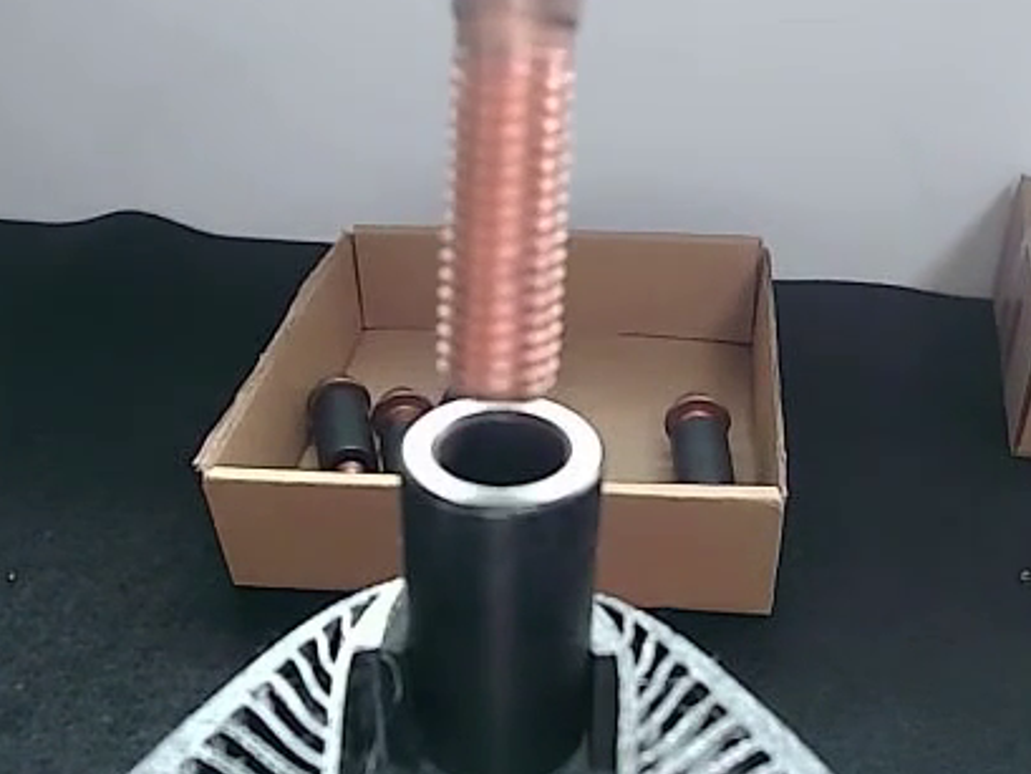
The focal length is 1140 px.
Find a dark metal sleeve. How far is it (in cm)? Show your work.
Position in the image: (500, 460)
Opposite edges: (406, 588), (590, 595)
Size in pixels = sqrt((590 - 406)^2 + (595 - 588)^2) = 184 px
Actual size: about 1.7 cm
Distance = focal length * actual size / size in pixels = 1140 * 1.7 / 184 = 10.5 cm
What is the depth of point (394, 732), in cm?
11.4
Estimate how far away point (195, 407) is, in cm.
41.6
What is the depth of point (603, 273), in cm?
42.5
